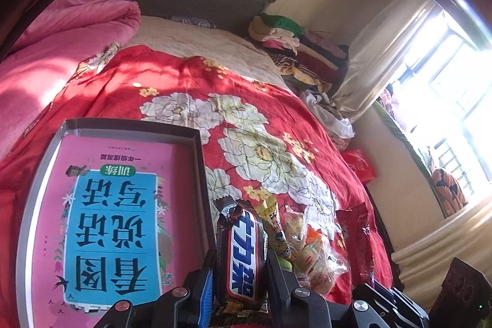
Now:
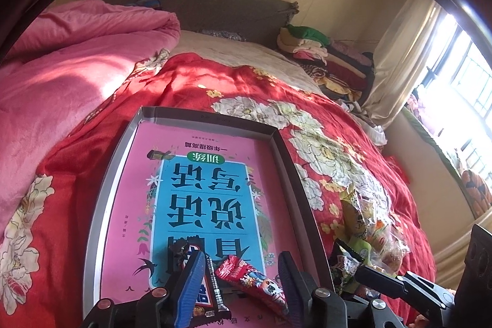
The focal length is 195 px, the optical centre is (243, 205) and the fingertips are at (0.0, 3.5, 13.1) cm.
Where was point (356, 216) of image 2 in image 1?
[274, 234]
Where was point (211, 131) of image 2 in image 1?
[129, 139]
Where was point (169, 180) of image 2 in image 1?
[81, 198]
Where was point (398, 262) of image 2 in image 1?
[327, 284]
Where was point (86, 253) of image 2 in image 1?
[16, 271]
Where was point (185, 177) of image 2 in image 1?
[95, 193]
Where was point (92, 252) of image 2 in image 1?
[21, 271]
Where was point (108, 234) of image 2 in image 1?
[34, 253]
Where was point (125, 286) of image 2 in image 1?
[47, 300]
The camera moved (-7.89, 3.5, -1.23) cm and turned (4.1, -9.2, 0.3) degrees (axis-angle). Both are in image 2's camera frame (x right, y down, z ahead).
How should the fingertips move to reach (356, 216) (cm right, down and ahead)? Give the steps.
Same point in image 1: (274, 234)
Lens distortion: too large to triangulate
Depth ≈ 23.1 cm
Right of the camera ≈ 15.3 cm
Down from the camera ≈ 1.5 cm
From the fingertips = (right, down, depth) - fingertips = (15.3, 1.5, 23.1) - (0.0, 3.5, 13.1) = (15.3, -2.0, 10.0) cm
Between the fingers? no
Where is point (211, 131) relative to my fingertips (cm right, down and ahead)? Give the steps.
Same point in image 1: (129, 139)
Lens distortion: too large to triangulate
Depth ≈ 28.2 cm
Right of the camera ≈ -4.9 cm
Down from the camera ≈ -11.3 cm
From the fingertips = (right, down, depth) - fingertips = (-4.9, -11.3, 28.2) - (0.0, 3.5, 13.1) = (-4.9, -14.8, 15.1) cm
Between the fingers? no
